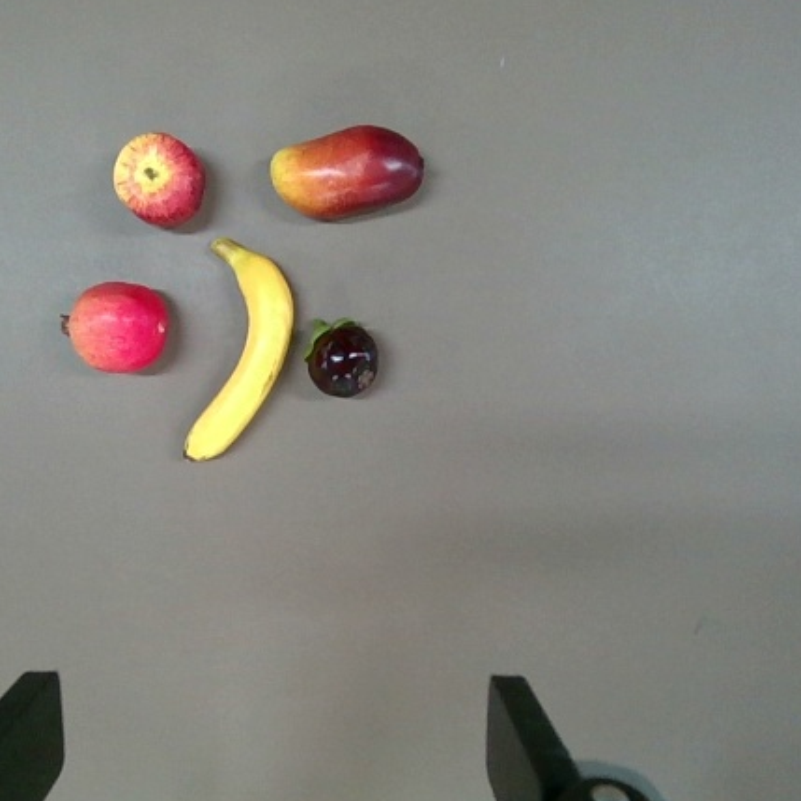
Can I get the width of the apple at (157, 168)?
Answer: I'd say 2.9 in.
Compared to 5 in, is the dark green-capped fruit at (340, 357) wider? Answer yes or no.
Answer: No.
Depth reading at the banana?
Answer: It's about 24.1 in away.
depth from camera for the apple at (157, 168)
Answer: Maybe 22.0 in.
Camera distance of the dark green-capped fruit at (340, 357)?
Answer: The depth is 23.1 in.
